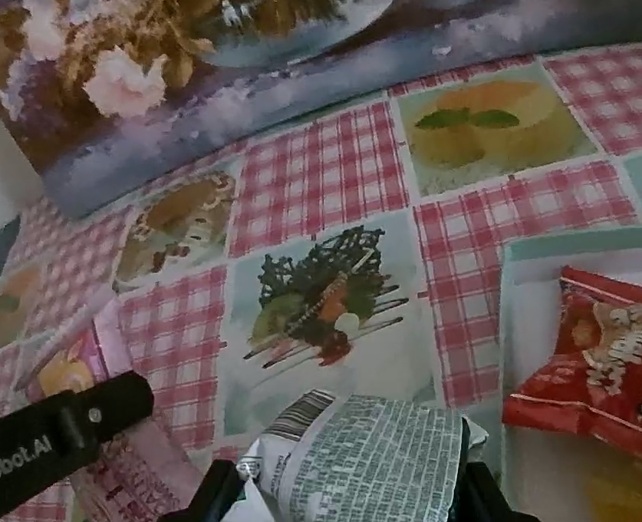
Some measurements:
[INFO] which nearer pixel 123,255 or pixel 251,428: Pixel 251,428
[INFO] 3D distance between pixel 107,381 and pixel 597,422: 17 centimetres
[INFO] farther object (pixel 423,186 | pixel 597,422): Pixel 423,186
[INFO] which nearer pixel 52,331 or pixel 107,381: Pixel 107,381
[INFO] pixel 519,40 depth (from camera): 31 centimetres
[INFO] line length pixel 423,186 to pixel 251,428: 17 centimetres
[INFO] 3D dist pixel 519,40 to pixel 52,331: 45 centimetres
